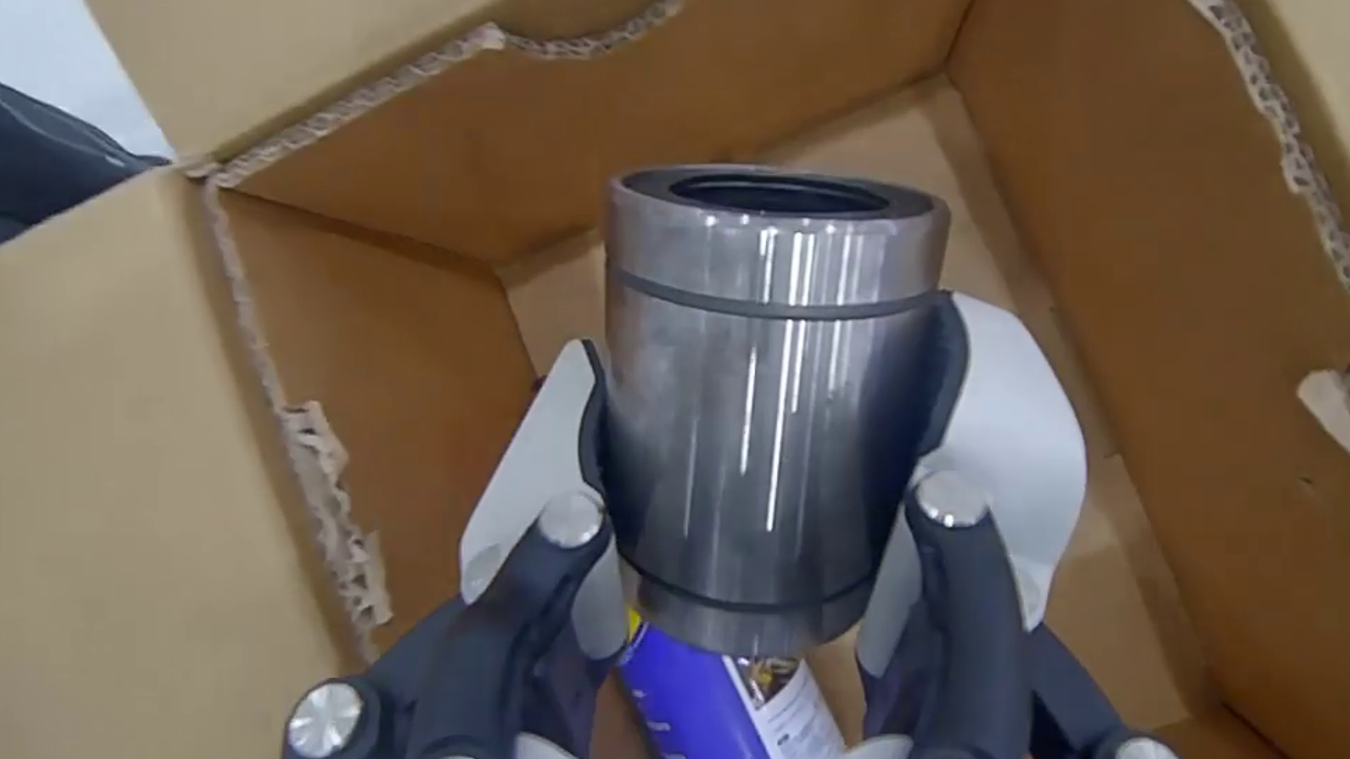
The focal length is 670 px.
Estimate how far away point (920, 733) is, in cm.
6.5
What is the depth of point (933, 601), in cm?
7.7
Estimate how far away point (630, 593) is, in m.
0.103
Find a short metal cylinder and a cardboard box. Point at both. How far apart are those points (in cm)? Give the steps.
Short metal cylinder: at (772, 394), depth ≈ 8.4 cm
Cardboard box: at (1119, 195), depth ≈ 19.7 cm
Difference in the image plane ≈ 12.7 cm
Depth difference = 19.7 − 8.4 = 11.3 cm
Distance = √(difference in the image plane² + depth difference²) = √(12.7² + 11.3²) = 17.0 cm
